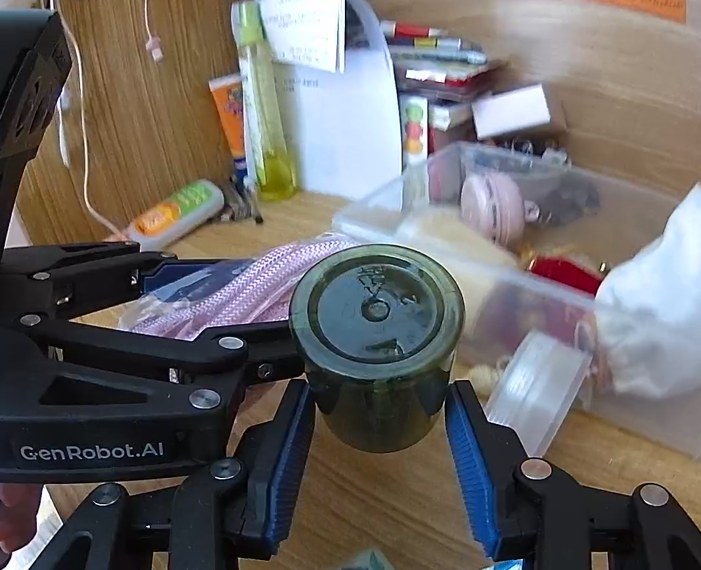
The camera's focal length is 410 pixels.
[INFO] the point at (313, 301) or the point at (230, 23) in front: the point at (313, 301)
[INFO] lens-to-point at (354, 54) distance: 12.1 inches
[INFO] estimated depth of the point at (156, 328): 5.7 inches
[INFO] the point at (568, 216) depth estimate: 11.1 inches
